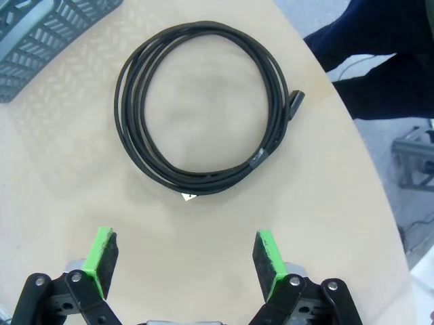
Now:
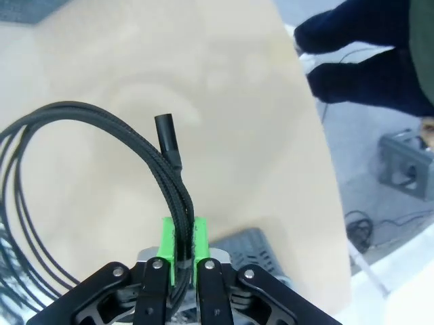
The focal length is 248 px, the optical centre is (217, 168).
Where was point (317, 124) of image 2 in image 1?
[371, 165]
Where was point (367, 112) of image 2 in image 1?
[374, 122]
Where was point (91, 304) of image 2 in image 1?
on the gripper
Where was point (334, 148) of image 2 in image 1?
hidden
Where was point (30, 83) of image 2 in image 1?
[20, 182]
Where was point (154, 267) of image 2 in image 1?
on the gripper
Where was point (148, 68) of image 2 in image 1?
[166, 144]
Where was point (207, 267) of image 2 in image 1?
on the gripper
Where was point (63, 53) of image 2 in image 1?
[52, 140]
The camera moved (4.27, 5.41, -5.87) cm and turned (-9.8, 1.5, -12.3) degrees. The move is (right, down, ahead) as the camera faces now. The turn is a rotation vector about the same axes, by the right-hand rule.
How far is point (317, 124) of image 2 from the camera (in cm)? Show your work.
Match in image 1: (371, 165)
Lens distortion: too large to triangulate
Depth by eye ≈ 32.8 cm
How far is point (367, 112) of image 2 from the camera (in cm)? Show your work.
Match in image 1: (374, 122)
Lens distortion: too large to triangulate
Depth by eye ≈ 118.2 cm
